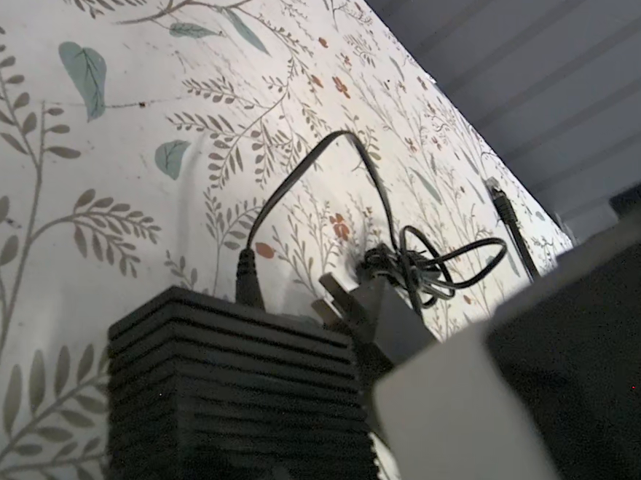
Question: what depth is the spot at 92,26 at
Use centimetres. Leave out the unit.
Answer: 16.4

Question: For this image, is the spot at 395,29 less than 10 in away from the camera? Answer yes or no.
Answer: no

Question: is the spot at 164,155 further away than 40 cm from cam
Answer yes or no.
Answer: no

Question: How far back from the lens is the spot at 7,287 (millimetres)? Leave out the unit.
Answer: 100

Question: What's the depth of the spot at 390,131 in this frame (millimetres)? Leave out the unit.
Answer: 369

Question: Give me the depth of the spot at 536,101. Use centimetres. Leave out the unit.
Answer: 60.6

